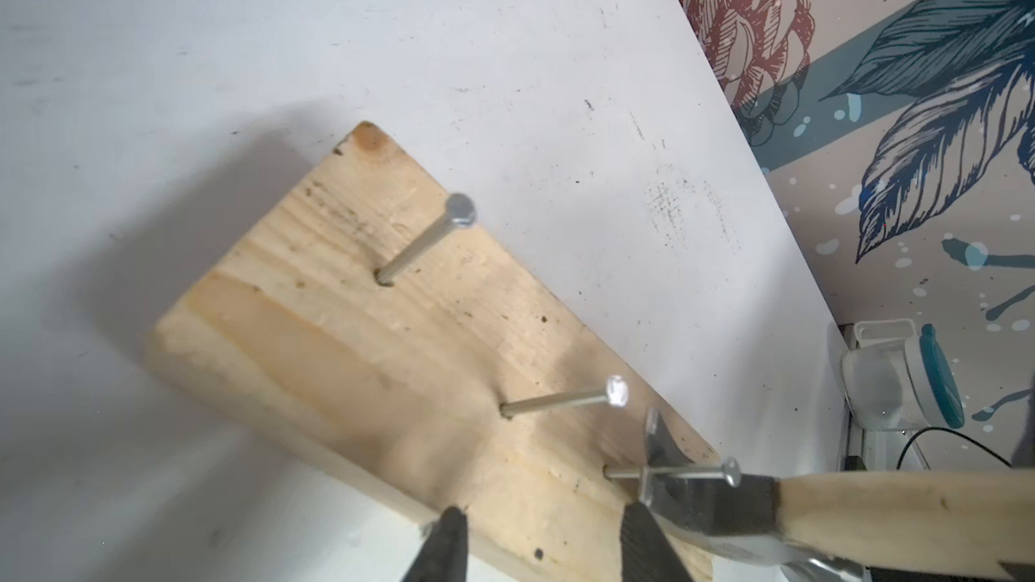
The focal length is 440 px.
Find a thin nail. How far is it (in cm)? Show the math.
Location: (724, 471)
Edges: (603, 472), (741, 472)
Apparent size = 741 - 603 = 138 px
Actual size ≈ 4.5 cm
Distance from the camera = focal length · actual size / apparent size = 440 · 4.5 / 138 = 14.3 cm
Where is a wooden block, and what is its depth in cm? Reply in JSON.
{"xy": [372, 375], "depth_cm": 11.1}
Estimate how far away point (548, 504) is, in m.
0.13
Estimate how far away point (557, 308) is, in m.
0.16
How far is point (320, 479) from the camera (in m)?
0.13
